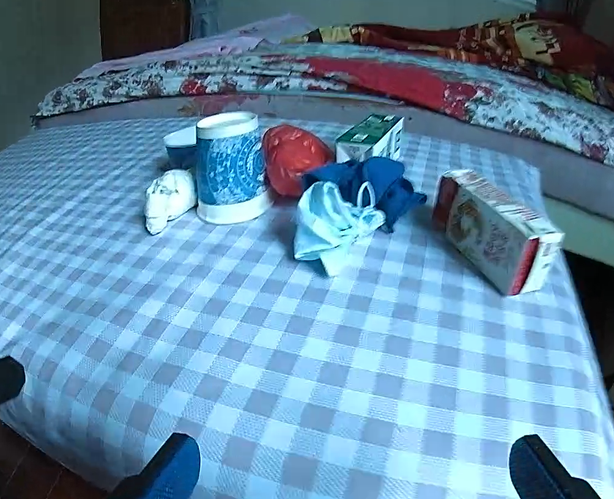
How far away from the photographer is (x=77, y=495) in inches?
18.73

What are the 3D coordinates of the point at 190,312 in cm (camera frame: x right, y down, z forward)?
(-7.6, 3.8, 23.2)

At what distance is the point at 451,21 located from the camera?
1.605 m

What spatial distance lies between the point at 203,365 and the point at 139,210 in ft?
0.749

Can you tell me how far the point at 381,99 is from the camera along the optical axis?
60.0cm

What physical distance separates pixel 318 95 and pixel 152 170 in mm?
325

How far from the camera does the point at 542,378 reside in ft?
0.573

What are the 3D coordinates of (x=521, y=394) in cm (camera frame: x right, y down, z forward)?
(11.5, 7.4, 16.7)

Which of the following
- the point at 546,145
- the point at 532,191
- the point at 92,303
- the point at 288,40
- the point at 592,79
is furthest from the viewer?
the point at 288,40

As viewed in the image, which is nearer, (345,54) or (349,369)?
(349,369)

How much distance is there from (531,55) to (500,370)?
138.0cm

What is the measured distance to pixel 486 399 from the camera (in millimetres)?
167

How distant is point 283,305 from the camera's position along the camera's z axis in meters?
0.233

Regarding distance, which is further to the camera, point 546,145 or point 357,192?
point 546,145

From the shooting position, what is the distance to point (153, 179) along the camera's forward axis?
42.5 cm

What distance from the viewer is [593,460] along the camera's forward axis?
0.127 metres

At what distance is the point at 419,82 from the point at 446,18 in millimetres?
1472

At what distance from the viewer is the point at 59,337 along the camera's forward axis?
0.215m

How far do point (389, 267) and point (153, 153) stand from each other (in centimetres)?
40.3

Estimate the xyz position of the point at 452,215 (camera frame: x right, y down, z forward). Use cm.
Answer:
(11.6, -3.1, 28.7)

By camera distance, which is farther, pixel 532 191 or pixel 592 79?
pixel 592 79

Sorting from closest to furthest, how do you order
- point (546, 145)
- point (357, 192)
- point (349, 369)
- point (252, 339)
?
point (349, 369) < point (252, 339) < point (357, 192) < point (546, 145)

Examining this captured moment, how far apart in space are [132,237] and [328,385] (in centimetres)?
23.3
